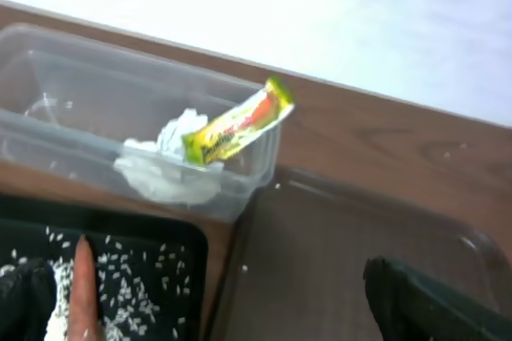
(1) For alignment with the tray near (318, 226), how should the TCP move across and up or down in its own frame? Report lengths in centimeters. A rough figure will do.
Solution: 13 cm to the right, 17 cm down
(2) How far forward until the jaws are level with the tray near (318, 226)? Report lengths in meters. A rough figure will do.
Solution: 0.24 m
